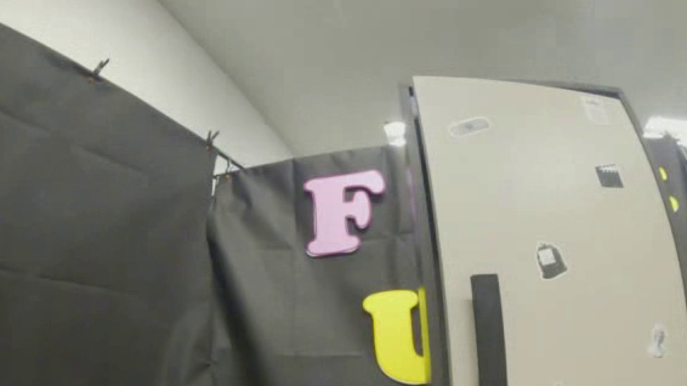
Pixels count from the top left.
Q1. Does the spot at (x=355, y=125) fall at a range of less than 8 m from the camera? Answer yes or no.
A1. yes

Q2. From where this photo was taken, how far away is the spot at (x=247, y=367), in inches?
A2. 40.6 in

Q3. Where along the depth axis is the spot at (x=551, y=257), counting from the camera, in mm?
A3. 453 mm

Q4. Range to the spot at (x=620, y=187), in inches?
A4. 19.1 in

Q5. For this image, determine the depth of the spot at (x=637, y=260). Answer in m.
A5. 0.427 m

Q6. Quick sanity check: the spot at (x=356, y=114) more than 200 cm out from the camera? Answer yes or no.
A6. yes

